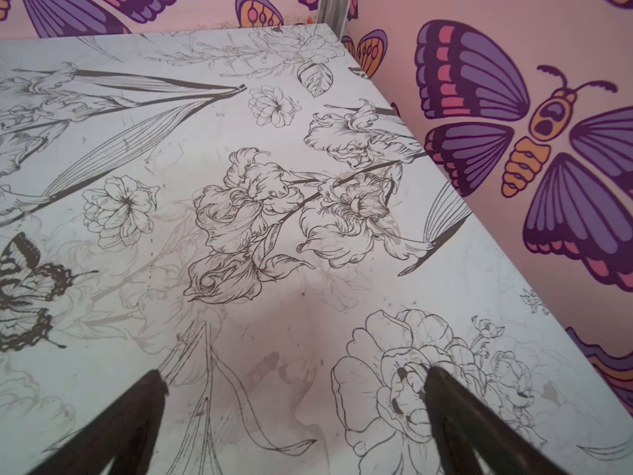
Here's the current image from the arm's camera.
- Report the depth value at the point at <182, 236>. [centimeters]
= 19.6
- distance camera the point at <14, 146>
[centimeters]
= 20.1
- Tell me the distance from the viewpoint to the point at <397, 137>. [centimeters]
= 30.0
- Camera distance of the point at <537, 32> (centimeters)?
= 21.8
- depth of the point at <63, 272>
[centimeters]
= 16.6
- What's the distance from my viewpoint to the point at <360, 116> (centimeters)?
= 30.6
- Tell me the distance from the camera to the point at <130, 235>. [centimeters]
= 18.8
